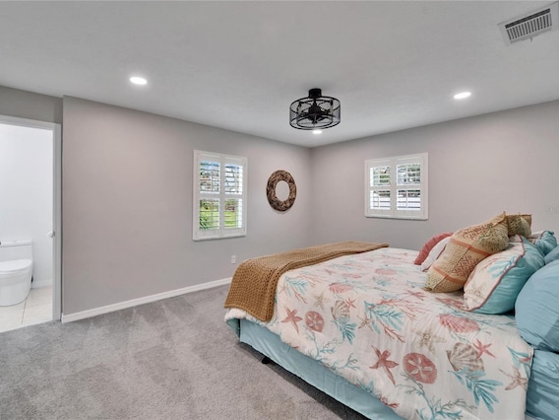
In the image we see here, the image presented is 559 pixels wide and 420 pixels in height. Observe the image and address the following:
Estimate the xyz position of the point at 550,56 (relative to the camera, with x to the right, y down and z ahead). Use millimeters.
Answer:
(2157, -1222, 2257)

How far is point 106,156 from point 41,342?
6.57 feet

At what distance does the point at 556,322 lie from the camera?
111cm

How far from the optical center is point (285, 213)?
5184 millimetres

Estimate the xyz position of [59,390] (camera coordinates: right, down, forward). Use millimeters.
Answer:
(-1529, 1252, 1791)

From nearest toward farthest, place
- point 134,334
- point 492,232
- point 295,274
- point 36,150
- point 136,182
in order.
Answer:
point 492,232 < point 295,274 < point 134,334 < point 136,182 < point 36,150

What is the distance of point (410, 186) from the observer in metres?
4.24

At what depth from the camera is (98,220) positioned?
9.99 feet

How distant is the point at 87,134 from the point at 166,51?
163 cm

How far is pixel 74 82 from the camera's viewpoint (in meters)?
2.52

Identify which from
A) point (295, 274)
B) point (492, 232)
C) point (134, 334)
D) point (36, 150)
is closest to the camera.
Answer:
point (492, 232)

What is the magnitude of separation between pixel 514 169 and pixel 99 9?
441cm

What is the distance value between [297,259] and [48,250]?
4.14m

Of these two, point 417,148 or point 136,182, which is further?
point 417,148

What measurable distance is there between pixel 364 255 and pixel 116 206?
2.95m

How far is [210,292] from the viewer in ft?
12.7

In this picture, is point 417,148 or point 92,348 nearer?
point 92,348

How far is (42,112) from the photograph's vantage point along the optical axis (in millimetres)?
2777

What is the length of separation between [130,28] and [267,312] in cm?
223

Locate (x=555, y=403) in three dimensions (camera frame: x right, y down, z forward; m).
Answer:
(1.07, 0.75, 1.10)

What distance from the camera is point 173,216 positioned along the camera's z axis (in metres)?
3.68

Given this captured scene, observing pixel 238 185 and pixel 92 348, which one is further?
pixel 238 185

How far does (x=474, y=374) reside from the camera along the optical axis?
4.01 feet
